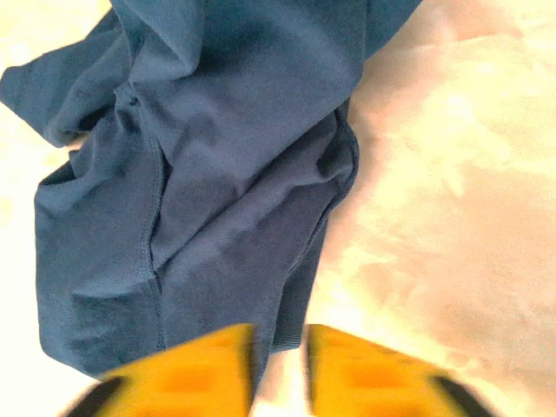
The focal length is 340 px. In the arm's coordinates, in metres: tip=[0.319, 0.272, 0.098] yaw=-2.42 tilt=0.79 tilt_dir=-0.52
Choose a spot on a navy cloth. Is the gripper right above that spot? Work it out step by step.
Navy cloth: at (180, 226)
Going straight down, the gripper lands at: (333, 328)
Offset right in the image: about -0.069 m
Offset up in the image: about 0.050 m
Image right, in the arm's axes = (cos(yaw), sin(yaw)) = (cos(-2.42), sin(-2.42)) = (-0.751, -0.661)
Image up, in the arm's axes = (-sin(yaw), cos(yaw)) = (0.661, -0.751)
Move = offset right * image right + offset up * image up = -0.069 * (-0.751, -0.661) + 0.050 * (0.661, -0.751) = (0.085, 0.008) m
Goal = tip + move = (0.319, 0.272) + (0.085, 0.008) = (0.404, 0.280) m
Length of the move = sqrt(0.085^2 + 0.008^2) = 0.085 m
Lined up (within 0.02 m)? 0.085 >= 0.02, so no
